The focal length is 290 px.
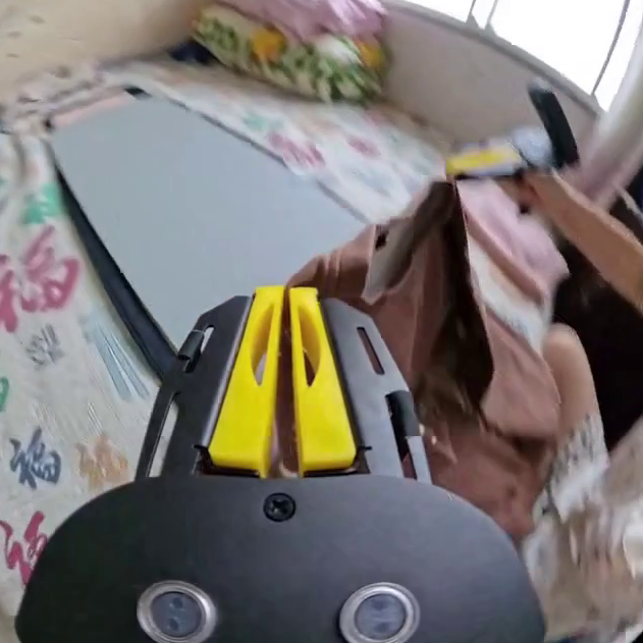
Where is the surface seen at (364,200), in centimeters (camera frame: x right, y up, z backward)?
(11.8, 31.4, -70.4)

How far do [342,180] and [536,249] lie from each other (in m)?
0.698

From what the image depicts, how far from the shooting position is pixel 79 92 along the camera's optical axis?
2.494 ft

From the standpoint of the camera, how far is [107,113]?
684 millimetres

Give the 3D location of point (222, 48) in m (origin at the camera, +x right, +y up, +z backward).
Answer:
(-0.531, 1.570, -1.094)

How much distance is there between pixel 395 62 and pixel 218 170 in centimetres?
151.9

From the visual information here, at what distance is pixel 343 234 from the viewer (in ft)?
1.954

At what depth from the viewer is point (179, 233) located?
485 mm

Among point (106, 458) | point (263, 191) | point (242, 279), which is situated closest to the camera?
point (106, 458)

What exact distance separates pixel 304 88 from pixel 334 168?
0.757 meters

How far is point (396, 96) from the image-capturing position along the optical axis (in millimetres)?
1410

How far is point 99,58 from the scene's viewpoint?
2.979ft

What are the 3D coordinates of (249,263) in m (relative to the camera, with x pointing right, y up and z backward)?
(-0.129, 0.103, -0.493)

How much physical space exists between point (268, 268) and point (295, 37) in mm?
1342

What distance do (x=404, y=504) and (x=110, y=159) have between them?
903 millimetres

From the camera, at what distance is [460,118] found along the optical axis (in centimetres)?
130.4

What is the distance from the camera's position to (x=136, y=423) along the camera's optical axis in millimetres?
328

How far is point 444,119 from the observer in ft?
4.463

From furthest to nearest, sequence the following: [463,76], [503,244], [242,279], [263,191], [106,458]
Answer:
[463,76] > [503,244] > [263,191] > [242,279] > [106,458]

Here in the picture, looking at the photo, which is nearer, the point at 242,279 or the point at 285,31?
the point at 242,279

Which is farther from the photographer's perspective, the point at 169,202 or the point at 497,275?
the point at 497,275

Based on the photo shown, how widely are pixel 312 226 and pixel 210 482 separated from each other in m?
0.580
